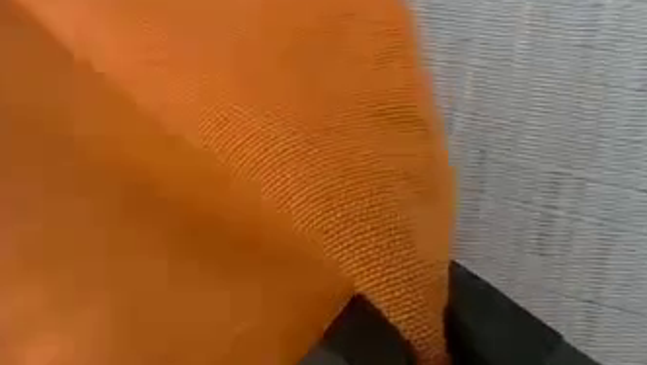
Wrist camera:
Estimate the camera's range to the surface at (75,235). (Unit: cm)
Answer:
About 11.9 cm.
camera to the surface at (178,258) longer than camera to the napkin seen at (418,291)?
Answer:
Yes.
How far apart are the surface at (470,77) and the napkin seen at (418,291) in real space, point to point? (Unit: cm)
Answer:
About 9.7 cm.
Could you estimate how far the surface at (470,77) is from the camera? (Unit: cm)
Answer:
About 17.0 cm.
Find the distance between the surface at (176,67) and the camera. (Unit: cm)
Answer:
About 11.2 cm.
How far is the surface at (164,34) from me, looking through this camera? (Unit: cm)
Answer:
About 11.4 cm.
